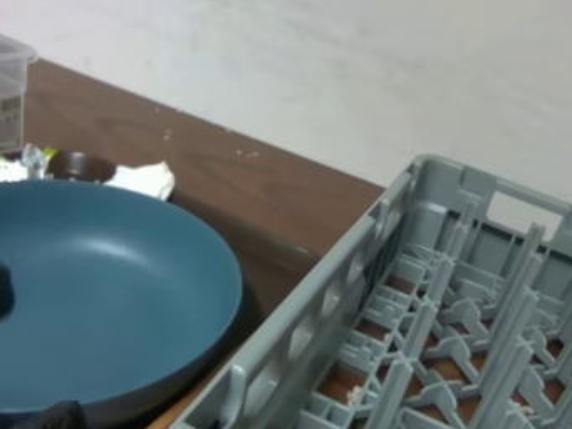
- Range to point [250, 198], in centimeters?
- 54.5 cm
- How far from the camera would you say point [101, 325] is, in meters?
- 0.348 m
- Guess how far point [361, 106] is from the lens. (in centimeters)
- 61.7 cm
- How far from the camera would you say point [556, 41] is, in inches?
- 20.1 in
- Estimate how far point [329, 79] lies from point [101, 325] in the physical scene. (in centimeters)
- 38.8 cm
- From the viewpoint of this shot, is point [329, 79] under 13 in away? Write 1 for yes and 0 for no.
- 0
